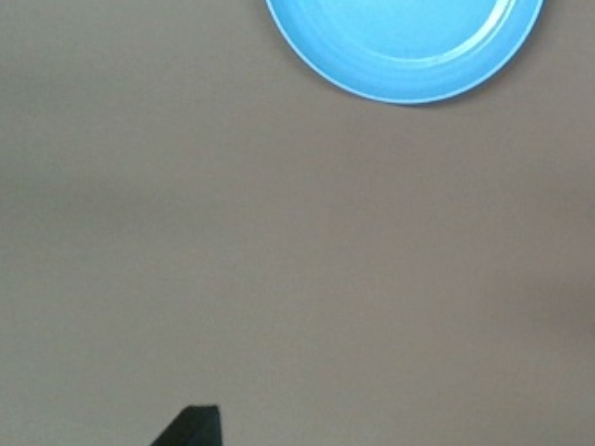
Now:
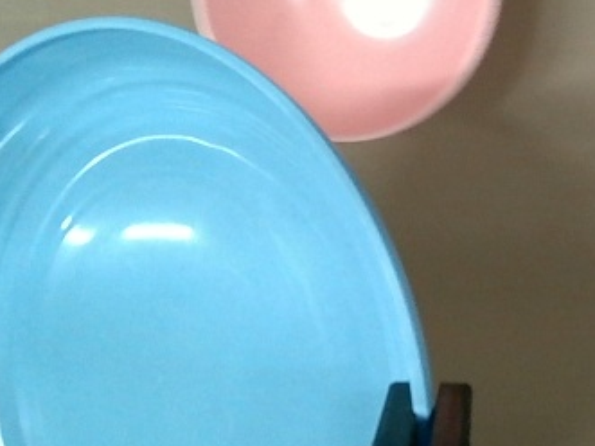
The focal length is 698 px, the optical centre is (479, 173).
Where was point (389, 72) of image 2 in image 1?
out of view
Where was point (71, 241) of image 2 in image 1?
out of view
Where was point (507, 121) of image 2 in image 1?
out of view
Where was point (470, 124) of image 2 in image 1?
out of view
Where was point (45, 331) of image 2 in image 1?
out of view
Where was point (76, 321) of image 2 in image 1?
out of view
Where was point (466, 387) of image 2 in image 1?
on the gripper
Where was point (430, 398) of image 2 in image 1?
on the gripper
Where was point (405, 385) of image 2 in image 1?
on the gripper
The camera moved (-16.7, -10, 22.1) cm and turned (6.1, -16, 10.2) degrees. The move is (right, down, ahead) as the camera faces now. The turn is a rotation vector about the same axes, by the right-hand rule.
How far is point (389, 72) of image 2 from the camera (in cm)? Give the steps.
In image 1: out of view, so can't triangulate
Estimated depth ~ 32.6 cm
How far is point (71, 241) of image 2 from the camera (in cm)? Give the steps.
In image 1: out of view, so can't triangulate
Estimated depth ~ 17.8 cm
